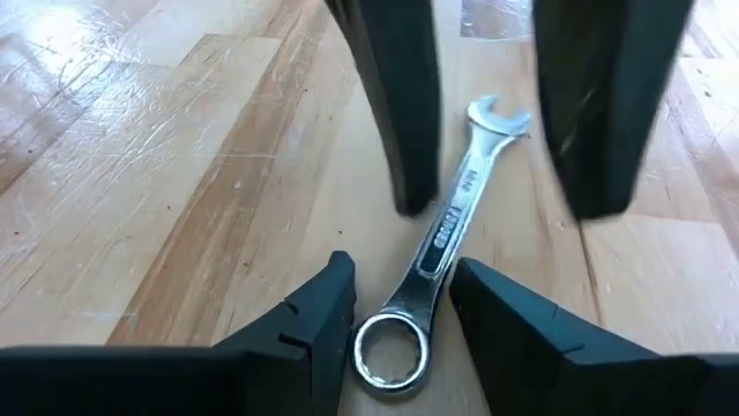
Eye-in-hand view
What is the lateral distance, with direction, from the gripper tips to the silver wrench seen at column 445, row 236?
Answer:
For the silver wrench seen at column 445, row 236: 1.2 cm to the right.
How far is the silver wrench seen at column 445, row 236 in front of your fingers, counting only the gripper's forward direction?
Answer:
Estimated 0.7 cm.
